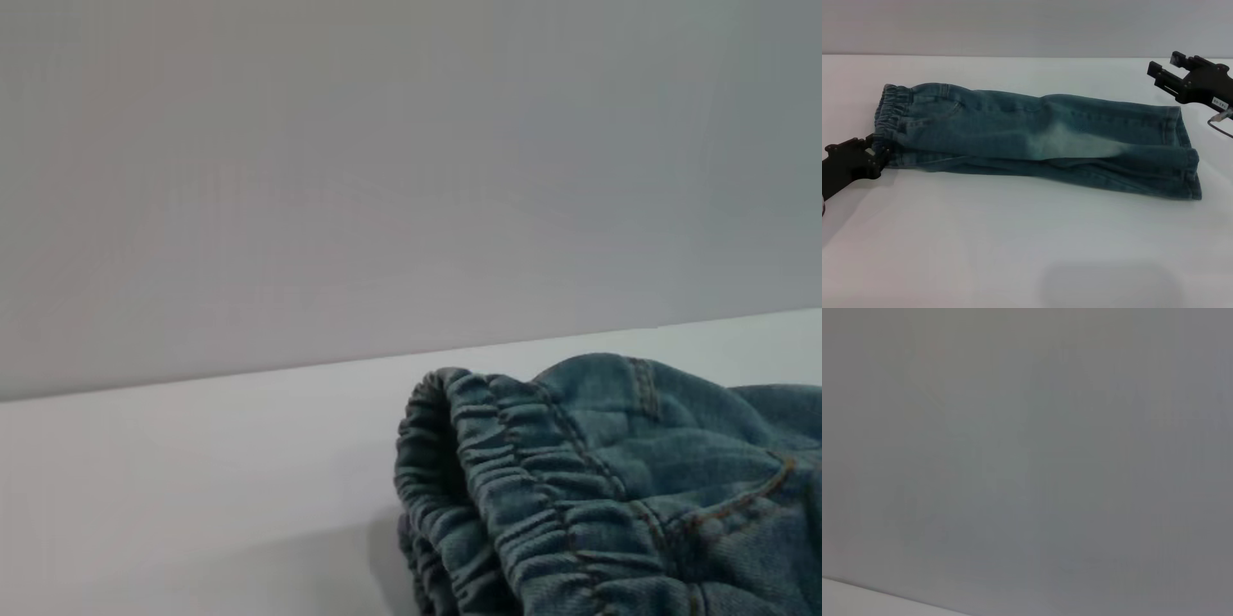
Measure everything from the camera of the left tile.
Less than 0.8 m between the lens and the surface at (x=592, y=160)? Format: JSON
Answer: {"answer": true}
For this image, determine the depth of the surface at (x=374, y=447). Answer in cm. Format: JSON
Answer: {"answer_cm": 40.0}
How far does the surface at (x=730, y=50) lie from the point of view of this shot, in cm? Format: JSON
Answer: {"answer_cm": 48.3}
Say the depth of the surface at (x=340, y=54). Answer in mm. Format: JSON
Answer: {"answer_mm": 414}
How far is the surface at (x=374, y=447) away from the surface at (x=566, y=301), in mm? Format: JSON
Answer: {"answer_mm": 189}
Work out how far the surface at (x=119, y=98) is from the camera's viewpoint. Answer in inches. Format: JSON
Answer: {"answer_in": 15.4}
